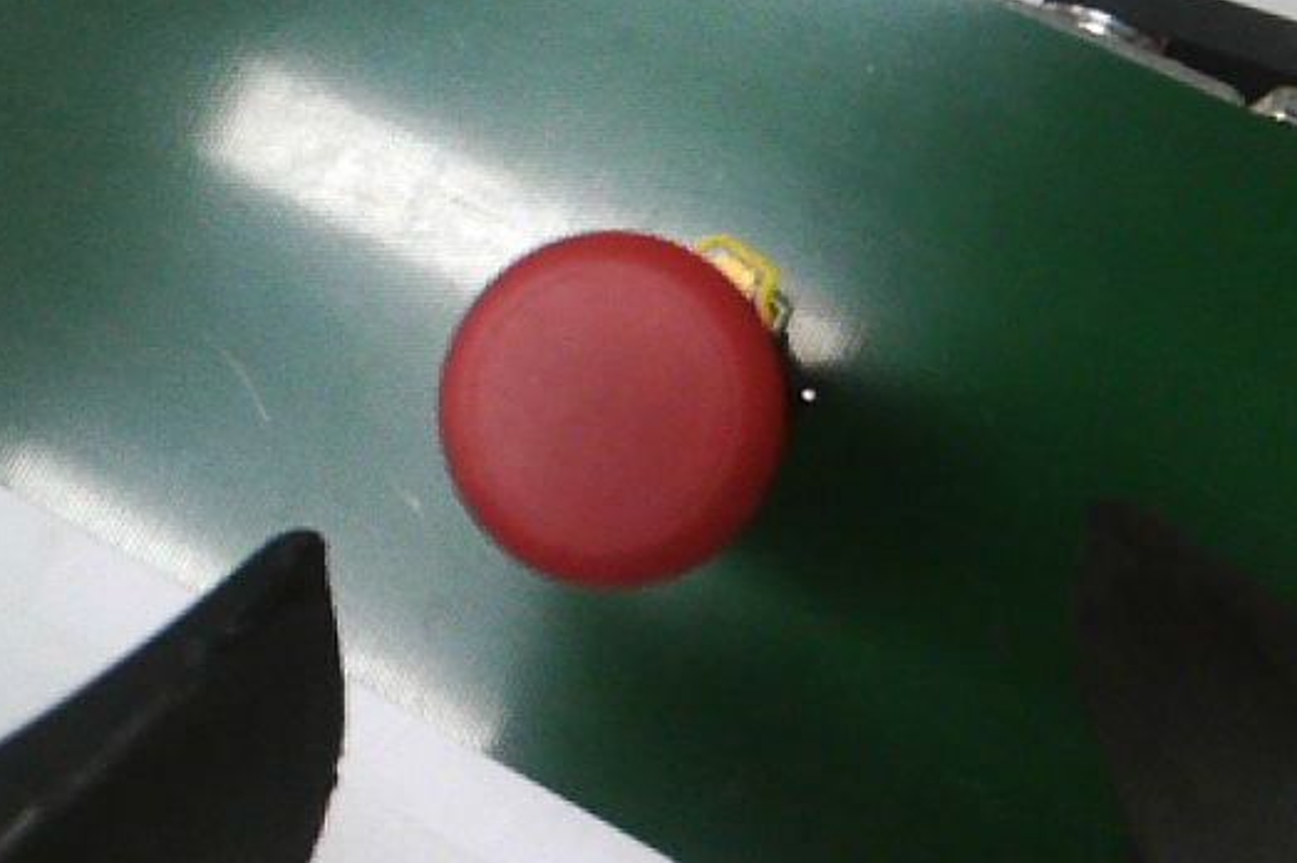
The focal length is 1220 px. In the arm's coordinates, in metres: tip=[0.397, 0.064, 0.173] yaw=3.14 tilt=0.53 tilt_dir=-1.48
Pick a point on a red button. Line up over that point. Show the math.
Red button: pixel (611, 395)
Going straight down, the gripper lands at: (751, 562)
Gap right in the image ≈ -0.011 m
Gap up in the image ≈ 0.021 m
Image right, in the arm's axes = (cos(yaw), sin(yaw)) = (cos(3.14), sin(3.14)) = (-1.000, 0.002)
Image up, in the arm's axes = (-sin(yaw), cos(yaw)) = (-0.002, -1.000)
Move = gap right × image right + gap up × image up = -0.011 × (-1.000, 0.002) + 0.021 × (-0.002, -1.000) = (0.011, -0.021) m
Target = tip + move = (0.397, 0.064) + (0.011, -0.021) = (0.408, 0.043) m
Length of the move = √(0.011² + (-0.021)²) = 0.024 m
Lined up before the move (within 0.02 m)? 0.024 ≥ 0.02, so no
